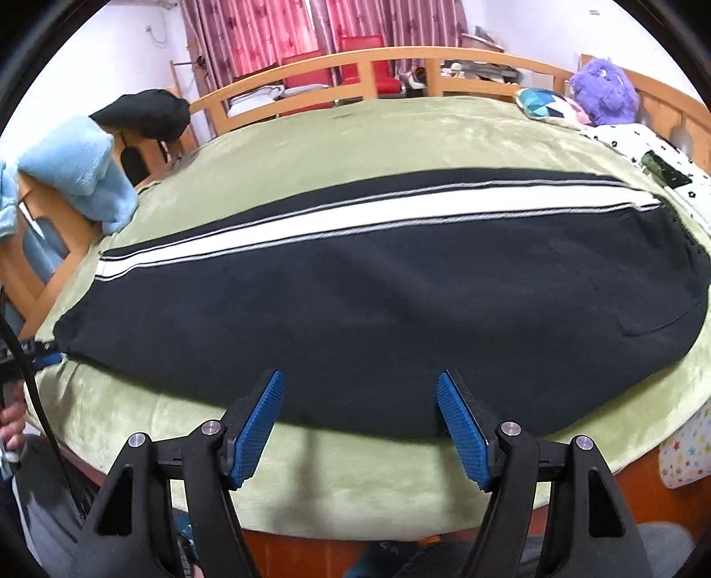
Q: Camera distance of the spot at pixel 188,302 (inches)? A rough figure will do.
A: 9 in
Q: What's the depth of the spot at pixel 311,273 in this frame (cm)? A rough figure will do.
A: 23 cm
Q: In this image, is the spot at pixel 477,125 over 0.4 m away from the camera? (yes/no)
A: Yes
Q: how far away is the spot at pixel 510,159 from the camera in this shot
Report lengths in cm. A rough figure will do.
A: 40 cm
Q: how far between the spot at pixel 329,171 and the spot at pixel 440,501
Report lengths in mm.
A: 470 mm
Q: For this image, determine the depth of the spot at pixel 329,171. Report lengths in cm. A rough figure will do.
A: 43 cm
